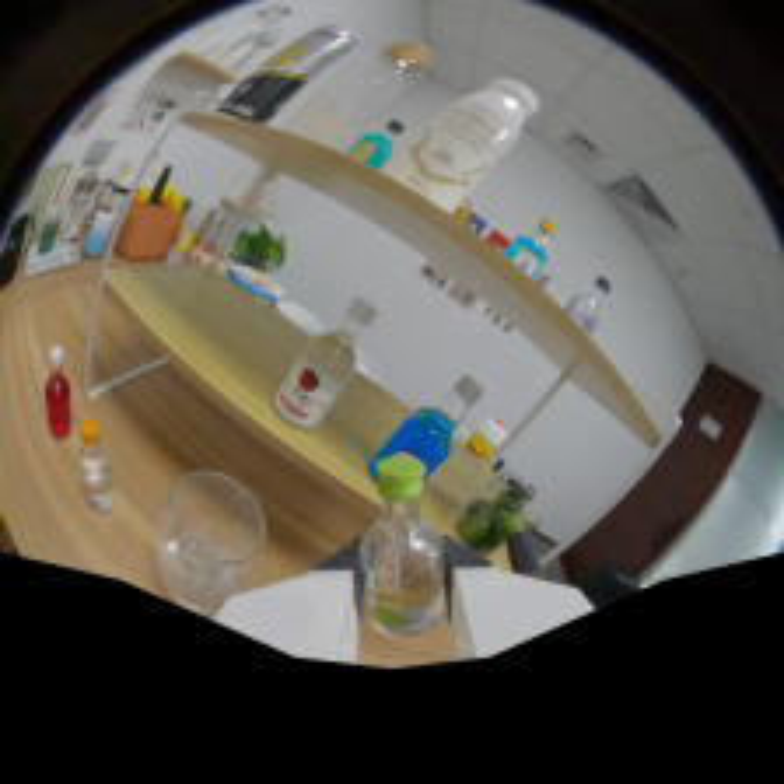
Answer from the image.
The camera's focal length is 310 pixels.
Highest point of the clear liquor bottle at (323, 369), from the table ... 25.3 centimeters
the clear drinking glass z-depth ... 19.0 centimeters
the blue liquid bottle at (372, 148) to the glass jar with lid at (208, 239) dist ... 53.3 centimeters
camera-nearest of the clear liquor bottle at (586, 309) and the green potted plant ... The clear liquor bottle
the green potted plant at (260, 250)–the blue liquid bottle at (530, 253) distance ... 132.3 centimeters
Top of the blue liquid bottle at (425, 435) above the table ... 25.3 centimeters
